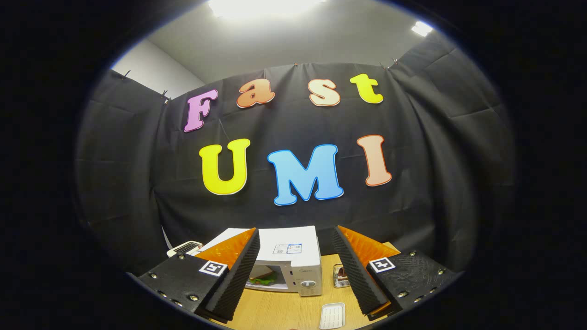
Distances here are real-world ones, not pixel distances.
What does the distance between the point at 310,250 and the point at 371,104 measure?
35.81 inches

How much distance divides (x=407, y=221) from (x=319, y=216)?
0.553 m

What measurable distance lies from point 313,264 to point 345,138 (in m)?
0.665

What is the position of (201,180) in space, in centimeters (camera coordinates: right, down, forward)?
(-51.7, 9.8, 71.7)

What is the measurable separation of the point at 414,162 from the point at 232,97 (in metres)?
1.172

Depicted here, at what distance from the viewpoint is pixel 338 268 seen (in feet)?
1.389

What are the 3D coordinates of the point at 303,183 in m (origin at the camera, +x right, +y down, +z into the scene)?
(0.047, 0.099, 0.712)

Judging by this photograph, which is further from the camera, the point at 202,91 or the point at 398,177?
the point at 202,91

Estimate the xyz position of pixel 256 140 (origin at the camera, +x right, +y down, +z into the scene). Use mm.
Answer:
(-191, -145, 733)

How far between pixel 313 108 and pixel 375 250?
792 millimetres

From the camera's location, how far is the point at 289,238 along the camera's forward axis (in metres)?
0.469

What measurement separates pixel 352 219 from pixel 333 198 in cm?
16.8

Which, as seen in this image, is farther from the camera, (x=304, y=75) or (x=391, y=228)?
(x=304, y=75)

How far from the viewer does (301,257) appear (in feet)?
1.081

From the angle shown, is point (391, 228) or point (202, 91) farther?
point (202, 91)

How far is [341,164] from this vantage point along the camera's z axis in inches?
28.36

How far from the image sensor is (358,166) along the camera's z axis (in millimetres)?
715

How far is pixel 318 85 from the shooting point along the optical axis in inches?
30.36

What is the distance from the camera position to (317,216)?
0.690 metres

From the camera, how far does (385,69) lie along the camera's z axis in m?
0.749

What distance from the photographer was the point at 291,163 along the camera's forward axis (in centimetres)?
72.3
